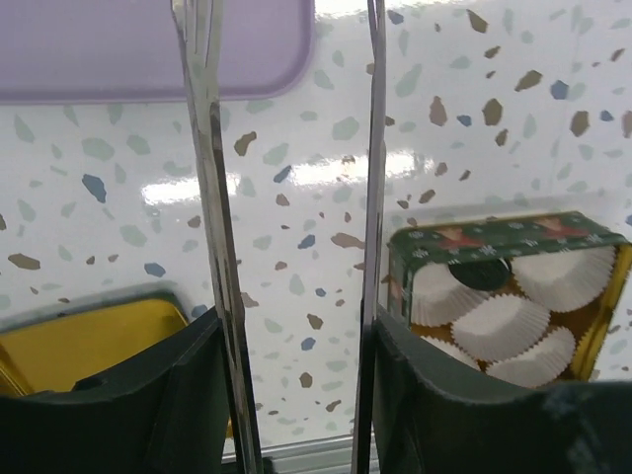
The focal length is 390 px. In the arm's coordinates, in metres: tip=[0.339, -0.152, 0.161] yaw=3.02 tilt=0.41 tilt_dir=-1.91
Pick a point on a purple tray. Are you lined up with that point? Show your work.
Purple tray: at (75, 51)
Spot straight below the gripper: (290, 187)
Error right in the image ≈ -0.125 m
Error up in the image ≈ 0.090 m
Image right, in the arm's axes = (cos(yaw), sin(yaw)) = (cos(3.02), sin(3.02)) = (-0.993, 0.121)
Image up, in the arm's axes = (-sin(yaw), cos(yaw)) = (-0.121, -0.993)
Move = error right * image right + error up * image up = -0.125 * (-0.993, 0.121) + 0.090 * (-0.121, -0.993) = (0.113, -0.104) m
New position = tip + move = (0.339, -0.152) + (0.113, -0.104) = (0.452, -0.256) m
Distance to move = sqrt(0.113^2 + (-0.104)^2) = 0.154 m
Lined up (within 0.02 m)? 0.154 >= 0.02, so no
